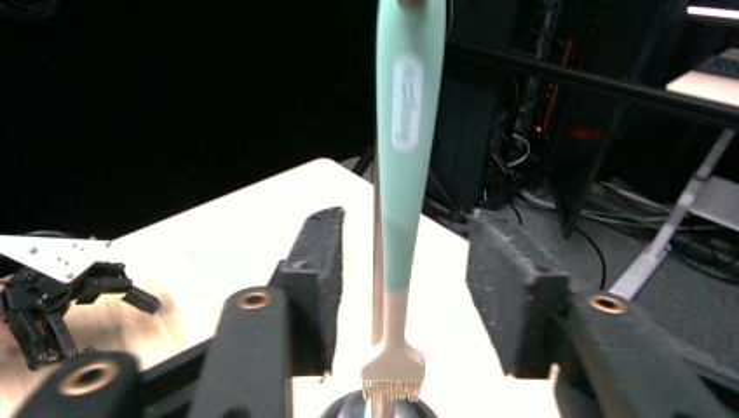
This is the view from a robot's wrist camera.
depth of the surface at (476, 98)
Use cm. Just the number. 125.7
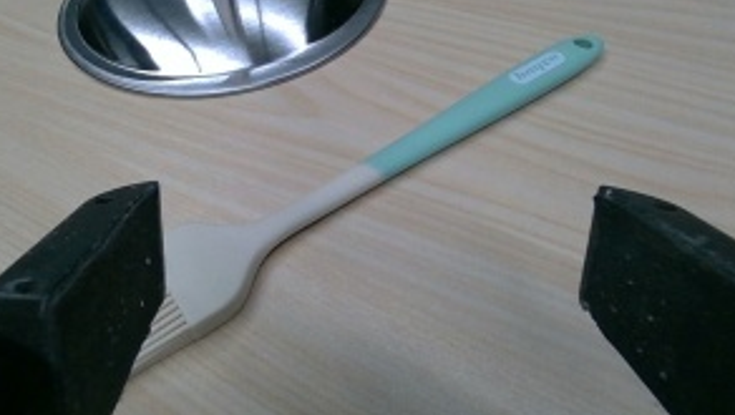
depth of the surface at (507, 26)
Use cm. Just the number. 21.7
